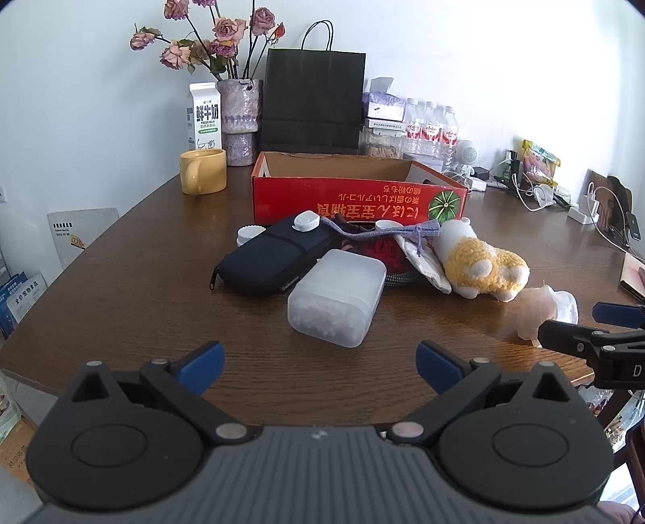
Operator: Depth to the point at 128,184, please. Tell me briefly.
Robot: 86 cm, roughly.
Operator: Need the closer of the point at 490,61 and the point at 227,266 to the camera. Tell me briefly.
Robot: Should be the point at 227,266.
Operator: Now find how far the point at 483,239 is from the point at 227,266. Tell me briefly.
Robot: Around 41 cm.
